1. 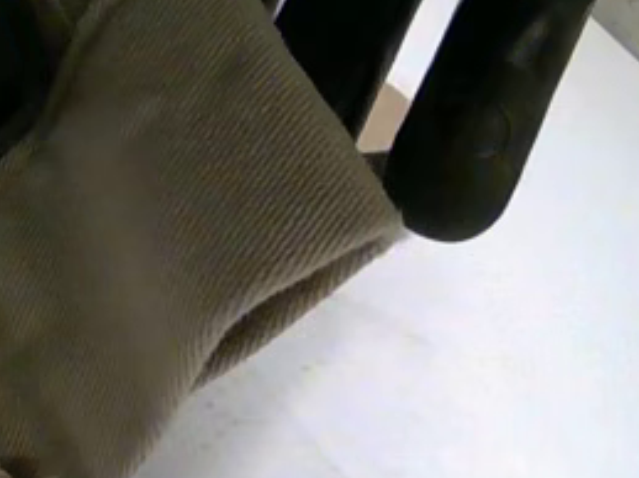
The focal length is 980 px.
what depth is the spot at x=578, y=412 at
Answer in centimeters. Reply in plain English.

From the look of it, the spot at x=578, y=412 is 34.5 cm from the camera.

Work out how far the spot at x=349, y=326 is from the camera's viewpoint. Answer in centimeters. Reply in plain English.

The spot at x=349, y=326 has a depth from the camera of 29.4 cm.

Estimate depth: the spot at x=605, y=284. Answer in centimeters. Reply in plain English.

The distance from the camera to the spot at x=605, y=284 comes out to 42.6 cm.

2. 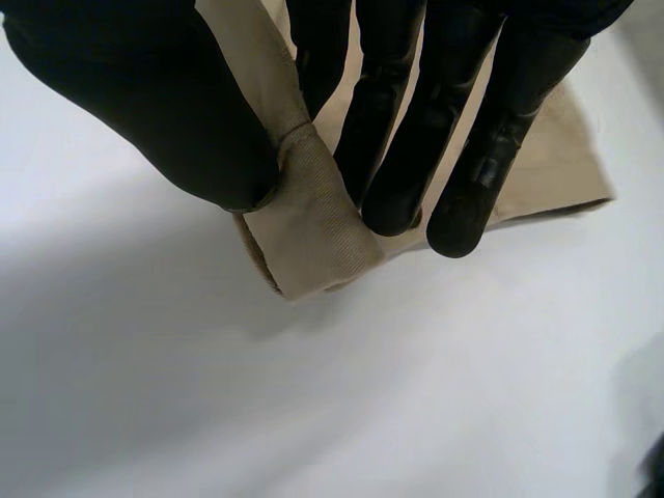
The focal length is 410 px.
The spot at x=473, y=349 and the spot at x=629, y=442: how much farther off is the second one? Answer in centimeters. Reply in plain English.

How much farther the spot at x=629, y=442 is than the spot at x=473, y=349 from the camera: 4.7 cm.

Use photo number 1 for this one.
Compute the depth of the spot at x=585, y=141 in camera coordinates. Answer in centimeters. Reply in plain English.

The z-distance from the camera to the spot at x=585, y=141 is 53.1 cm.

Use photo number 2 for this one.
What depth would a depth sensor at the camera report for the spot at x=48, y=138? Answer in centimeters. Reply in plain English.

In camera coordinates, the spot at x=48, y=138 has a depth of 16.7 cm.

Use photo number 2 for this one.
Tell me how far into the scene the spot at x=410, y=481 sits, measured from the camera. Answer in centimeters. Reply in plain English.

Measured from the camera, the spot at x=410, y=481 is 19.9 cm away.

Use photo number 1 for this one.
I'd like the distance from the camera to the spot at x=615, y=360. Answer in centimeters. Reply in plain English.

The camera is separated from the spot at x=615, y=360 by 38.5 cm.

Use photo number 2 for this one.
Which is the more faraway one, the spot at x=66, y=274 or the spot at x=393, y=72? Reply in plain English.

Between the spot at x=66, y=274 and the spot at x=393, y=72, the object deeper in the scene is the spot at x=66, y=274.

